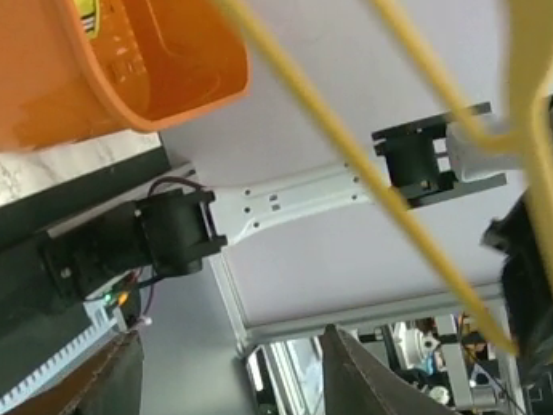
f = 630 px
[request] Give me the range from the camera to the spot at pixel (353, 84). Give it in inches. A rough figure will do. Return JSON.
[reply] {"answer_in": 35}
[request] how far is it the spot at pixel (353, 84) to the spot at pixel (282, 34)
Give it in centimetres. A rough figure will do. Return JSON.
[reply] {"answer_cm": 12}
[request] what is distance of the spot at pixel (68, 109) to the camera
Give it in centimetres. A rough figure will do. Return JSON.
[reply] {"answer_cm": 51}
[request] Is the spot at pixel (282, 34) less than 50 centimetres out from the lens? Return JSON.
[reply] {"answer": false}
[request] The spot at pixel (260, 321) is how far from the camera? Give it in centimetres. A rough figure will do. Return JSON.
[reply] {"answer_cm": 101}
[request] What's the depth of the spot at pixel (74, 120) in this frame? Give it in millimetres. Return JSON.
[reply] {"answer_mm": 523}
